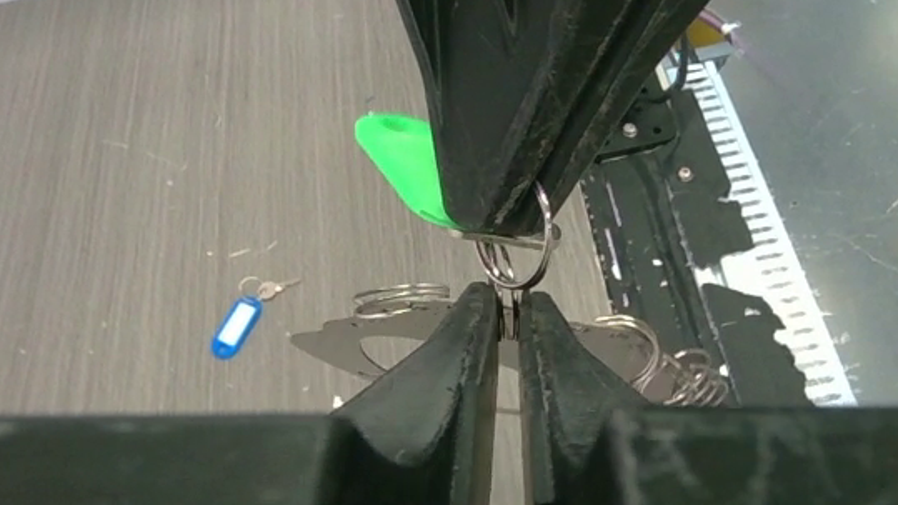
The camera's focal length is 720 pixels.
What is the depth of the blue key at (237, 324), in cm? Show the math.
Physical span ≈ 4.8 cm
Edges: (218, 357), (254, 297)
Span in pixels = √((254 - 218)² + (357 - 297)²) = 70 px
Depth = focal length · physical span / span in pixels = 720 · 4.8 / 70 = 49.4 cm
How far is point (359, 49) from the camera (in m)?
0.65
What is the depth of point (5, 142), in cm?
65.5
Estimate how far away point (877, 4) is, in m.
0.58
